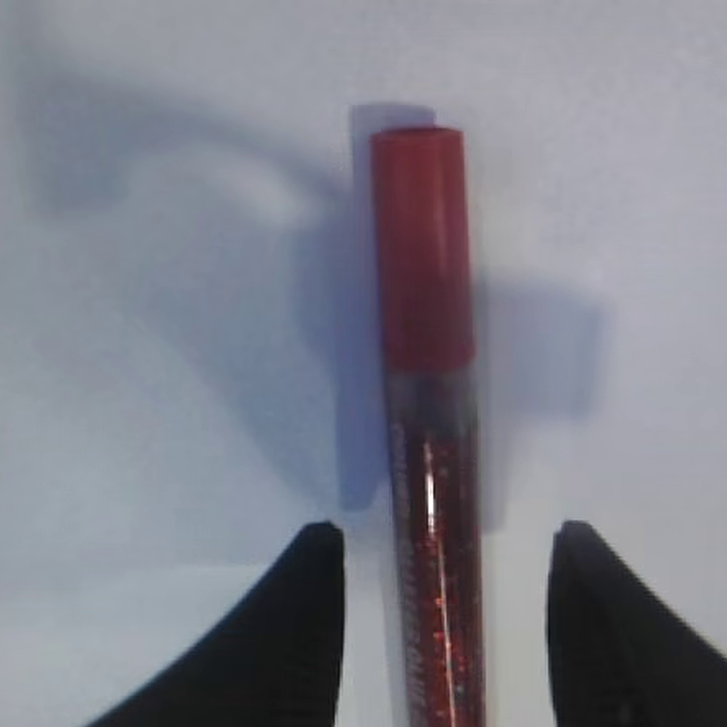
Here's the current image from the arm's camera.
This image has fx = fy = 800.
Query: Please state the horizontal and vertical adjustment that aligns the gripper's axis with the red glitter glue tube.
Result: left: 0 centimeters; up: 1 centimeter
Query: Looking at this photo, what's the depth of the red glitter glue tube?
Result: roughly 12 centimeters
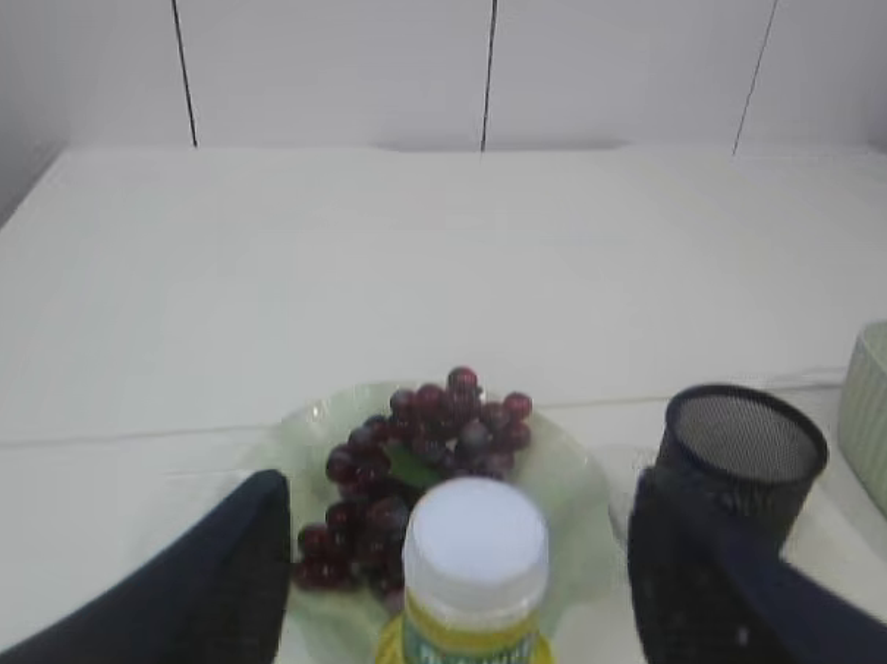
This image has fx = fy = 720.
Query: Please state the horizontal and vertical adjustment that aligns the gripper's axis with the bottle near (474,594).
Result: right: 0 centimeters; down: 6 centimeters
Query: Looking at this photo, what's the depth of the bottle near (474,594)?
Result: roughly 19 centimeters
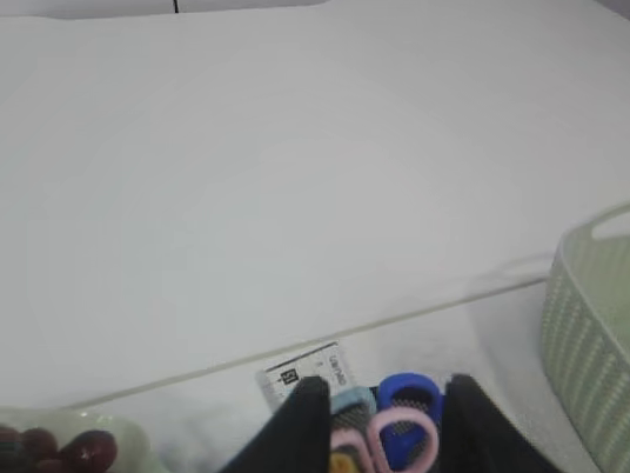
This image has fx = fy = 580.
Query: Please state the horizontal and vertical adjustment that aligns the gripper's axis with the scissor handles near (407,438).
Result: right: 1 centimeter; down: 7 centimeters
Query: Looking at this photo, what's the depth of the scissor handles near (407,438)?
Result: roughly 23 centimeters
